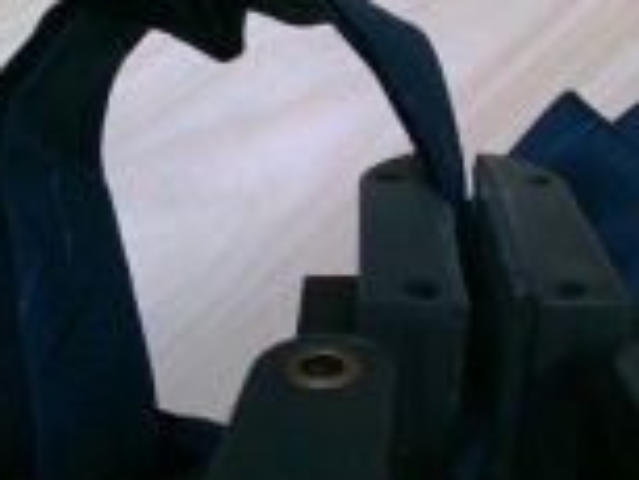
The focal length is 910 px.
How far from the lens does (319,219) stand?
21.8cm

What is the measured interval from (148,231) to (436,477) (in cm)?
14.0

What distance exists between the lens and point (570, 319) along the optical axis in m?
0.081

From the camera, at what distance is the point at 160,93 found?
227 millimetres

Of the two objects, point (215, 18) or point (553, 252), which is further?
point (215, 18)

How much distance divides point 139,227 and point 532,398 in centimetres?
14.6

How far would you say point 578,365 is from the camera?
82 millimetres

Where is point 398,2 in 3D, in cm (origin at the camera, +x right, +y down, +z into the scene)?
(2.2, -6.4, 24.1)

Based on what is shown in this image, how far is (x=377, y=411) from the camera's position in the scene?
0.072 m

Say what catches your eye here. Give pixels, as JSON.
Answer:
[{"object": "dark blue tie", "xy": [31, 256]}]

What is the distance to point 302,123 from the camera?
22.7 cm

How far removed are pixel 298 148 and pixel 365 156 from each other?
0.017 metres

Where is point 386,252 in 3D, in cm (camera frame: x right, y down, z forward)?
(0.7, 0.1, 9.5)

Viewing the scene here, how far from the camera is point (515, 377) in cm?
8.4

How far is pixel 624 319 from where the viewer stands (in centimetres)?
8.1
